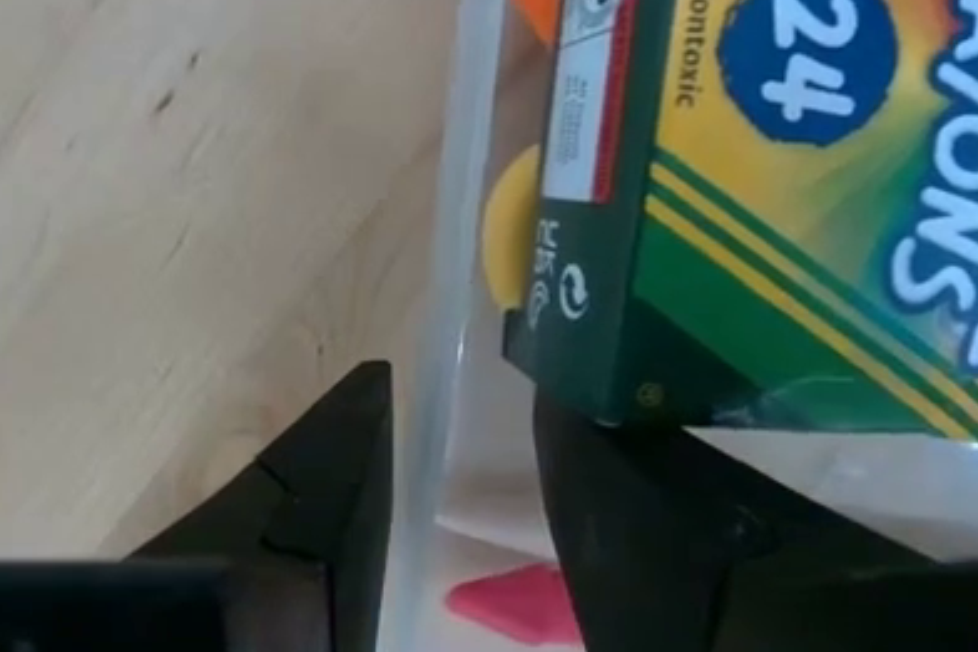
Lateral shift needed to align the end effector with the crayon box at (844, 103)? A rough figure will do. 3 cm right
